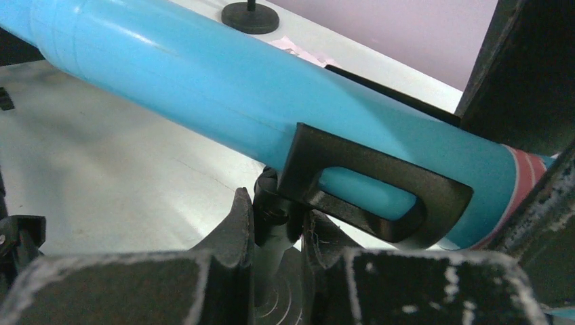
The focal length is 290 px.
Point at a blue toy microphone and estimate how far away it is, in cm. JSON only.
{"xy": [226, 84], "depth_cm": 8.2}
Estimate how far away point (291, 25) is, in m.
0.59
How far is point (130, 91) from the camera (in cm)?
9.0
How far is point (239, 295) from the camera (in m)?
0.04
